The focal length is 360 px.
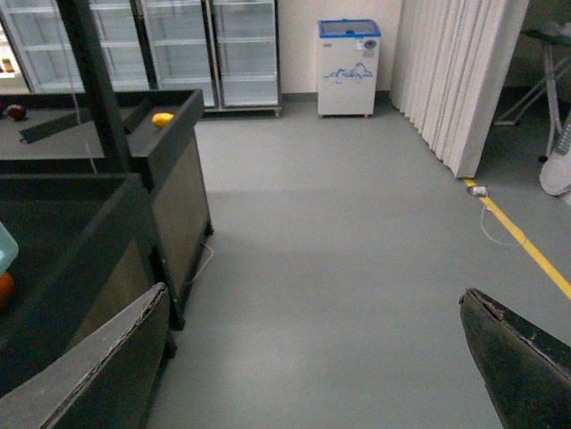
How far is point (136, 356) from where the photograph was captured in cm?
8.0

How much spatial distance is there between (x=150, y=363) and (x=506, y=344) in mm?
85

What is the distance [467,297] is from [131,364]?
0.087 metres

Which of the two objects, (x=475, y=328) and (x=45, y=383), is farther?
(x=475, y=328)

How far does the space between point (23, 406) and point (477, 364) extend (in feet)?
0.329

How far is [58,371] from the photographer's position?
0.066m

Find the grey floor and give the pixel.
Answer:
(357, 231)

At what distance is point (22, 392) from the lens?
0.203ft

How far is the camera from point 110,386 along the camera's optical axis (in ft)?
0.235

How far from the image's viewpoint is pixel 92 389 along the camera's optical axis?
0.066 meters

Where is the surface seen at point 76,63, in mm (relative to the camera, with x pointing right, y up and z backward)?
(-493, 364, -827)

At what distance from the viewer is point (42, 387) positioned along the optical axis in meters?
0.063

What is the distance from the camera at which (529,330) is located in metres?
0.078

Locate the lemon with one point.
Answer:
[161,120]

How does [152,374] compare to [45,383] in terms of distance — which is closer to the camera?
[45,383]

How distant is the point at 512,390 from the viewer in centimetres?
8.0

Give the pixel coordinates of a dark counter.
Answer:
[182, 192]

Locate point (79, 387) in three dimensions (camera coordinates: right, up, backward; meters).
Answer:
(-0.037, -0.030, -0.063)
